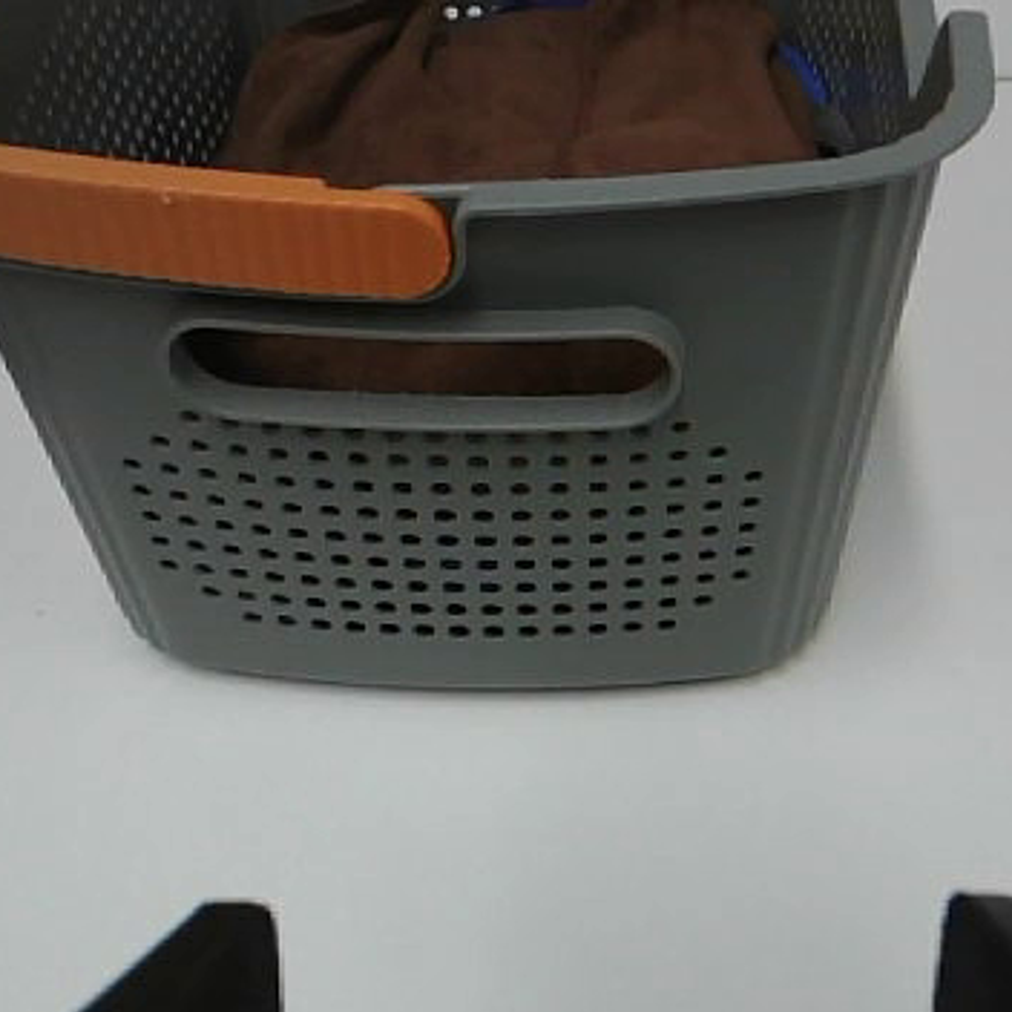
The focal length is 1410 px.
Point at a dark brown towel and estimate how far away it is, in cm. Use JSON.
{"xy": [372, 93], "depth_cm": 48.1}
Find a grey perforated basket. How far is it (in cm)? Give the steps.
Position in the image: (372, 539)
Edges: (97, 547), (904, 296)
Size in the image = sqrt((904 - 97)^2 + (547 - 296)^2) = 845 px
Actual size: about 23.3 cm
Distance from the camera = focal length * actual size / size in the image = 1410 * 23.3 / 845 = 38.9 cm
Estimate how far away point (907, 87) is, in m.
0.376
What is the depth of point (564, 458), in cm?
35.8
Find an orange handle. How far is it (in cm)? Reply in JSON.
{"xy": [214, 228], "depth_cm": 29.9}
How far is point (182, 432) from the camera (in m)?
0.359
